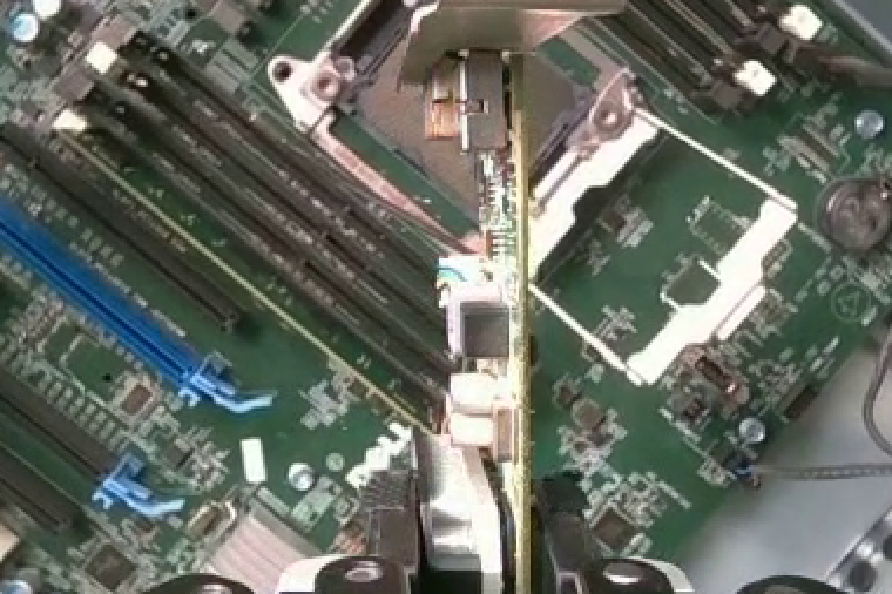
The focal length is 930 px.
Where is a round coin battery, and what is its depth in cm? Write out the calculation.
Location: (853, 210)
Endpoints: (828, 241), (891, 178)
Apparent size = √((891 - 828)² + (241 - 178)²) = 89 px
Physical size ≈ 2.7 cm
Distance from the camera = focal length × physical size / apparent size = 930 × 2.7 / 89 = 28.2 cm
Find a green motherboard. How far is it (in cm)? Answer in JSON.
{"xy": [142, 120], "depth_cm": 27.4}
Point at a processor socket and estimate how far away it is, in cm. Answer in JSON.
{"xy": [555, 104], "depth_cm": 27.6}
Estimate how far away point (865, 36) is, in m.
0.27
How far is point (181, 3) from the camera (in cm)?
27.4
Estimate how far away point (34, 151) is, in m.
0.27
